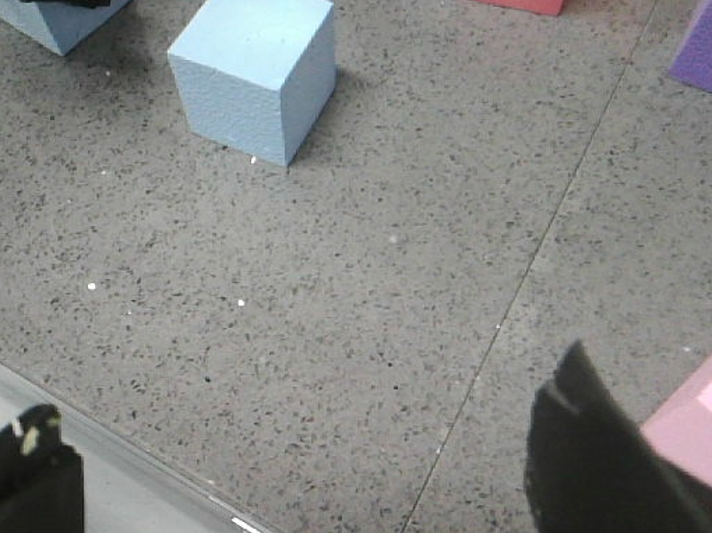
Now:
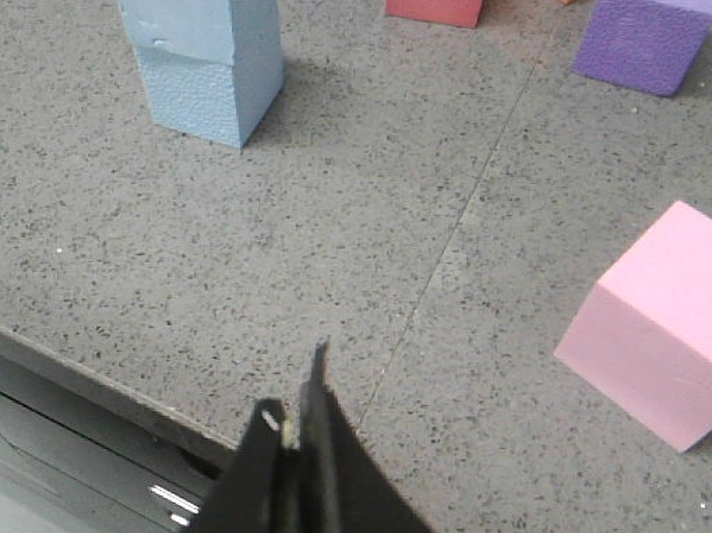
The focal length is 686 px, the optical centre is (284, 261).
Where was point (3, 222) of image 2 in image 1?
[32, 250]
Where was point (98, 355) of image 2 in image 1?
[133, 414]
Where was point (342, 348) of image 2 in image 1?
[395, 419]
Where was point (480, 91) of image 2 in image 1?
[561, 100]
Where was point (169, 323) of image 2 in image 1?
[208, 379]
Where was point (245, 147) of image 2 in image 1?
[291, 165]
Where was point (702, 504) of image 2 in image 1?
out of view
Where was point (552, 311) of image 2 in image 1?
[631, 385]
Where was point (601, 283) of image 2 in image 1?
[700, 400]
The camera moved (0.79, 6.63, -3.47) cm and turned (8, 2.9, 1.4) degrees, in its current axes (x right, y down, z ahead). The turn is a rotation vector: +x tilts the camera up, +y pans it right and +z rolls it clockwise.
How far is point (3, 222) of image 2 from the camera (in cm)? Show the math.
Match in image 1: (32, 250)
Lens distortion: small
Without the rotation = (32, 250) rotated by (-8, -2.9, -1.4) degrees = (-10, 354)
Parallax in y = 354 - 222 = 132 px
Pixels from centre = 354 - 261 = 93 px
Depth = (focal length * move down - pixels from centre * move ahead) / parallax = (686 * 6.63 - 93 * (-3.47)) / 132 = (4548.18 - (-322.71)) / 132 = 4870.89 / 132 = 36.9 cm
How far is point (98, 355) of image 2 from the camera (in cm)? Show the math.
Match in image 1: (133, 414)
Lens distortion: small
Without the rotation = (133, 414) rotated by (-8, -2.9, -1.4) degrees = (94, 526)
Parallax in y = 526 - 355 = 171 px
Pixels from centre = 526 - 261 = 265 px
Depth = (focal length * move down - pixels from centre * move ahead) / parallax = (686 * 6.63 - 265 * (-3.47)) / 171 = (4548.18 - (-919.55)) / 171 = 5467.73 / 171 = 32.0 cm
